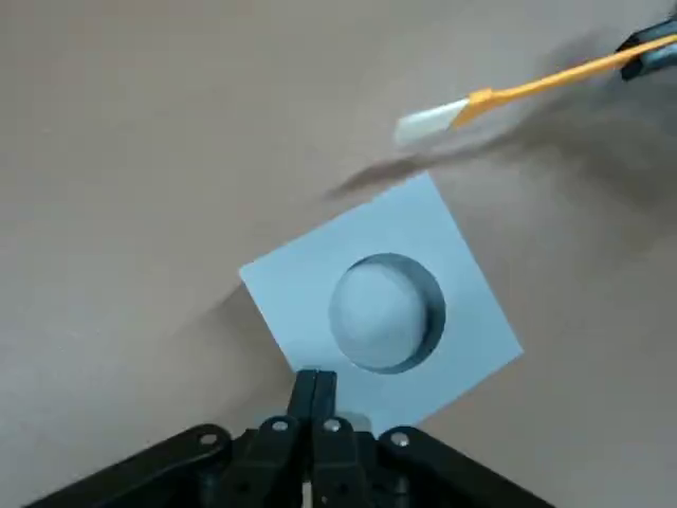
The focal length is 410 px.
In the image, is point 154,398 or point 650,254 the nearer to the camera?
point 154,398

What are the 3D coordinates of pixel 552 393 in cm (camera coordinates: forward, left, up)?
(26.3, -13.7, -8.6)

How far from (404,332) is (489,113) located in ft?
0.56

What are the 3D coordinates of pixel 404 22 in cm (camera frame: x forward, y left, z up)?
(26.5, -4.2, 15.4)

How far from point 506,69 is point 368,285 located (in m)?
0.19

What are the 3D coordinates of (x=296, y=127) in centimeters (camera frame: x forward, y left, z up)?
(24.9, 2.7, 8.0)

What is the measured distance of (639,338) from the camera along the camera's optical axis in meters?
0.28

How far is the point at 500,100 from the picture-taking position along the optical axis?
0.23 m

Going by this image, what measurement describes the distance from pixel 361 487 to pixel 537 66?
0.973 feet

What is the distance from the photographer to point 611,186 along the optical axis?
28.1 cm

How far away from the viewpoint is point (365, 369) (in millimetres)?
167

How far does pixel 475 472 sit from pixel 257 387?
16.8 centimetres

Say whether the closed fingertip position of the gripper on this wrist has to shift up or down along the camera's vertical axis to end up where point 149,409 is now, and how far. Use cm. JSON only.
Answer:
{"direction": "down", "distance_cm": 3.2}

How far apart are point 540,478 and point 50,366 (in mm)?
297

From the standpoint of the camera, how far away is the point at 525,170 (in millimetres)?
271

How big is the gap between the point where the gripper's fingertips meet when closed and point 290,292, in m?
0.04

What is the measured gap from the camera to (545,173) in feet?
0.90

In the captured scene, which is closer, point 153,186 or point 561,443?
point 153,186

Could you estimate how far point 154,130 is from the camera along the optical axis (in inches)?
9.30

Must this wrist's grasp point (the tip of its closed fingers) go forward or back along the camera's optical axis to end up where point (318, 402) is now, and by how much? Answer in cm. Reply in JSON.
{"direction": "back", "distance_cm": 3.0}

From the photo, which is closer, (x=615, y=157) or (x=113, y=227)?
(x=113, y=227)

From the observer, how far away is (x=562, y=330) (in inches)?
10.53

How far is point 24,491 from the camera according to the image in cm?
21.4

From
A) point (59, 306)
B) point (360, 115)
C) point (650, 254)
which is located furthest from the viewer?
point (650, 254)

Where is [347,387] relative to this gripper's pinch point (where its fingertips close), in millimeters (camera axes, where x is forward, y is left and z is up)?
(8, -11, 0)

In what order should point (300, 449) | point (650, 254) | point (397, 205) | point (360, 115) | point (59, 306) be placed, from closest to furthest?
point (300, 449) < point (397, 205) < point (59, 306) < point (360, 115) < point (650, 254)

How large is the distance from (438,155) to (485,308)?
0.403 feet
